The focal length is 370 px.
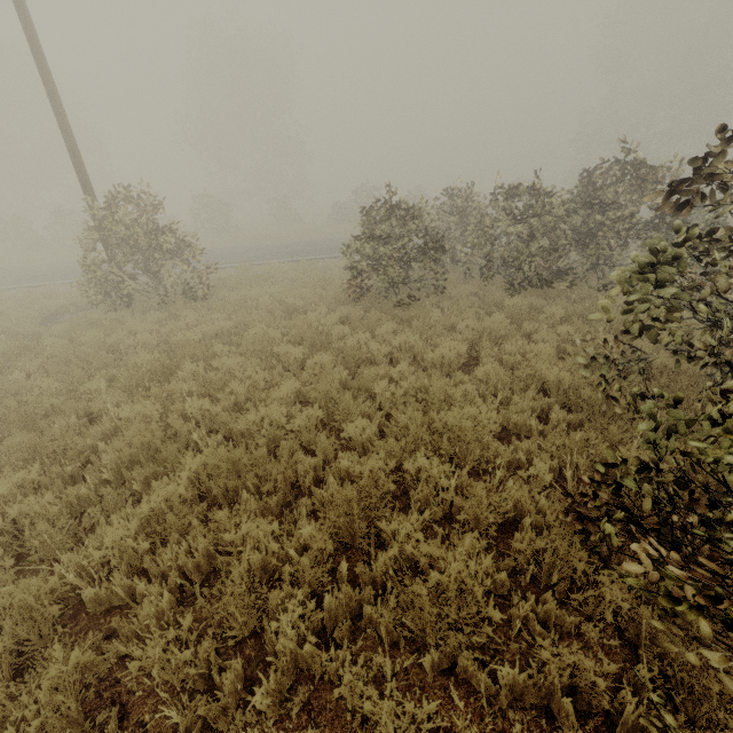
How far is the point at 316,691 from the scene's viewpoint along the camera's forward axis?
9.00 feet

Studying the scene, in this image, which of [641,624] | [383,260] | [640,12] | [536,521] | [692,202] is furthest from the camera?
[640,12]

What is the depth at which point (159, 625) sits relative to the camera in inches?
121

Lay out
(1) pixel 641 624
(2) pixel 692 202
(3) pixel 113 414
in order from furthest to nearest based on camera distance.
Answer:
1. (3) pixel 113 414
2. (2) pixel 692 202
3. (1) pixel 641 624

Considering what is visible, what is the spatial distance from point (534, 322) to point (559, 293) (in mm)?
2376

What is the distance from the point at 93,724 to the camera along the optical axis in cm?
264

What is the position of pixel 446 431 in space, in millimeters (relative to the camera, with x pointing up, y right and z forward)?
(-829, 1020, 4695)

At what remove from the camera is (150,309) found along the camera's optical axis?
35.4 ft

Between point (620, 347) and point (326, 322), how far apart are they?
6213 mm

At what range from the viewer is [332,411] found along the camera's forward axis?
589 centimetres

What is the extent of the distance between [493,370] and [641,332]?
222 centimetres

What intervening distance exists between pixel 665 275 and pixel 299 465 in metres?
4.67

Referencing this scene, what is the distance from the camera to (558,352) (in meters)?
7.57

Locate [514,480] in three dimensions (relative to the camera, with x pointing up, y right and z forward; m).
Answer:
(-1.37, 1.78, 4.41)

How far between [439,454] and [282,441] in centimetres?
217

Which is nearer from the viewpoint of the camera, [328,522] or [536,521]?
[328,522]

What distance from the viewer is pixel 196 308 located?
11047 mm

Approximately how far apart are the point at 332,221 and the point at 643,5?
3482cm

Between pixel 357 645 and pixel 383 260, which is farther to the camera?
pixel 383 260

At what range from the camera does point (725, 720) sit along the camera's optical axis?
2.28 metres

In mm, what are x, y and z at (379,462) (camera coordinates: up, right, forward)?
(-1092, 150, 4184)

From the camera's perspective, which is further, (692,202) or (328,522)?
(692,202)

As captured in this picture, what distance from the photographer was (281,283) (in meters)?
12.8
